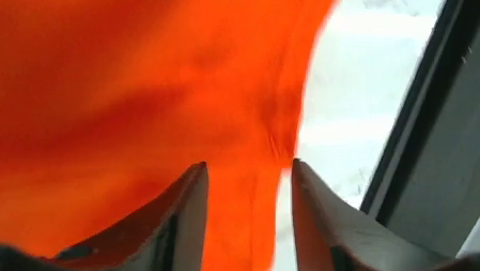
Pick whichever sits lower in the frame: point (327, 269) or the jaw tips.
point (327, 269)
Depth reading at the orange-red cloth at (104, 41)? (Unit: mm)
153
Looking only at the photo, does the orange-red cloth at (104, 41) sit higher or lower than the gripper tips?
higher
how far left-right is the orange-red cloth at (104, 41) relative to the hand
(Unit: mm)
left by 52
